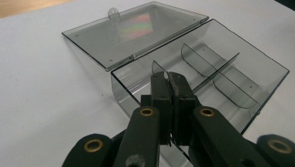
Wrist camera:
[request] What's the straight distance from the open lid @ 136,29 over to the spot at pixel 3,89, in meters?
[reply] As the crow flies, the open lid @ 136,29 to the spot at pixel 3,89 is 0.193 meters.
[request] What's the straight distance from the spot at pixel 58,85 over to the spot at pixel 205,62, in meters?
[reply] As the crow flies, the spot at pixel 58,85 to the spot at pixel 205,62 is 0.205 meters.
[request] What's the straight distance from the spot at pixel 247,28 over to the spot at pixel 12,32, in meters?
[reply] As the crow flies, the spot at pixel 247,28 to the spot at pixel 12,32 is 0.402 meters.
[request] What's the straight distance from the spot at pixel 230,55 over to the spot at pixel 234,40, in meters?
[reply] As the crow flies, the spot at pixel 230,55 to the spot at pixel 234,40 is 0.027 meters.
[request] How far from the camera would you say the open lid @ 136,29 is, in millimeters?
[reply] The open lid @ 136,29 is at a depth of 276 millimeters.
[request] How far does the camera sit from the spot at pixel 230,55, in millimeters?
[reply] The range from the camera to the spot at pixel 230,55 is 257 millimeters.
